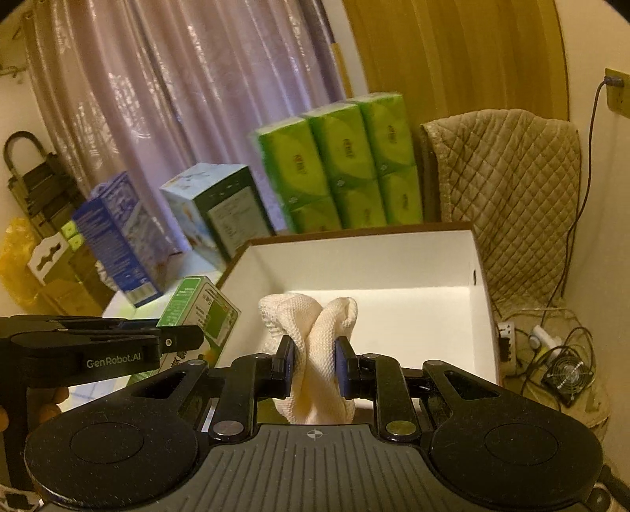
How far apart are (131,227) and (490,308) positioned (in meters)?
0.696

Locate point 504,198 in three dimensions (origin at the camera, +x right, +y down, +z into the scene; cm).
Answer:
(41.3, -16.0, 52.9)

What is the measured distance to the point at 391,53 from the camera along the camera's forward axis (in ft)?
1.412

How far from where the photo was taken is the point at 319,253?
0.441 m

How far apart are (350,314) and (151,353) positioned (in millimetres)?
110

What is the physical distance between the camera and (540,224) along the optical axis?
0.548 m

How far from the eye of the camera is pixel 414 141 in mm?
527

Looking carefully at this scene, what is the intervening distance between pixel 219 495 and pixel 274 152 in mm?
436

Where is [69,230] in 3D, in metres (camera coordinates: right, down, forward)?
(-1.330, -0.229, 1.182)

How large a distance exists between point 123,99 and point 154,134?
302 millimetres

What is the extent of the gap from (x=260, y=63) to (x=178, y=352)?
4.554 feet

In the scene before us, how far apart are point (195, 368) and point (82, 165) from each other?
2.145 m

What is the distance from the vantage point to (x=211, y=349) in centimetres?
22.3

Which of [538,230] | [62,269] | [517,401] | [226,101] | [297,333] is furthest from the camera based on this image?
[226,101]

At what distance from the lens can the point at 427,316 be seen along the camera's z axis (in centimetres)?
39.5

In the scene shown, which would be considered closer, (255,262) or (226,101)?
(255,262)

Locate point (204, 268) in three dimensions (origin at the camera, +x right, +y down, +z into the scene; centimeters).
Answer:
(-26.3, -1.0, 67.6)

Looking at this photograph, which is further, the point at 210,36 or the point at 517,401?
the point at 210,36

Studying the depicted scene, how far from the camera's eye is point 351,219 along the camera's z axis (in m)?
0.507

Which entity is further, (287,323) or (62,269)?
(62,269)

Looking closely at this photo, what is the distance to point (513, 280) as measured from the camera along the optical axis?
647 millimetres

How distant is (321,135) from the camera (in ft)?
1.356

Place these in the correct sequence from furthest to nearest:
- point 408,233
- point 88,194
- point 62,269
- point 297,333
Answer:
point 88,194 → point 62,269 → point 408,233 → point 297,333
